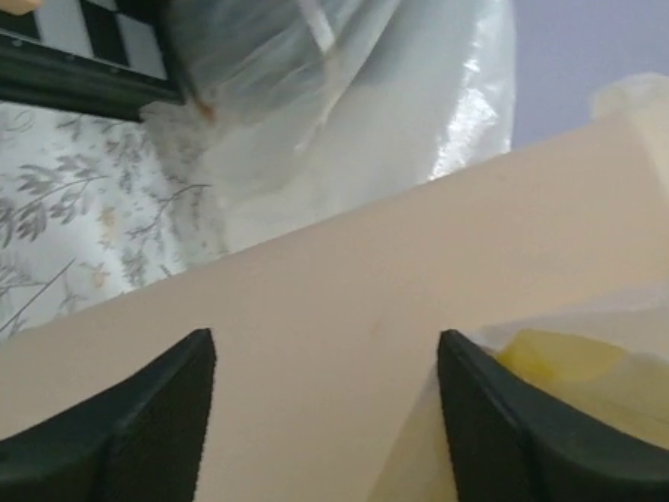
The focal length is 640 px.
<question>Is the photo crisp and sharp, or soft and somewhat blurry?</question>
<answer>Soft and somewhat blurry</answer>
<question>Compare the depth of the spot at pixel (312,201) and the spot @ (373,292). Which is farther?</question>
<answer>spot at pixel (312,201)</answer>
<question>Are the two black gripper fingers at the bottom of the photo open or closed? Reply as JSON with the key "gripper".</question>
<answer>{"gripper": "open"}</answer>
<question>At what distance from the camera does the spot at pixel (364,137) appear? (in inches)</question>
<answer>17.2</answer>
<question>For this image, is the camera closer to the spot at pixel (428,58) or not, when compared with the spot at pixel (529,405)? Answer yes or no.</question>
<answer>No</answer>
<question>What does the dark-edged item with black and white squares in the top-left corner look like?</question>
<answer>It looks like part of a chessboard or checkerboard.</answer>
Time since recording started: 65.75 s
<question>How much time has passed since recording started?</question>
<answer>65.75 s</answer>
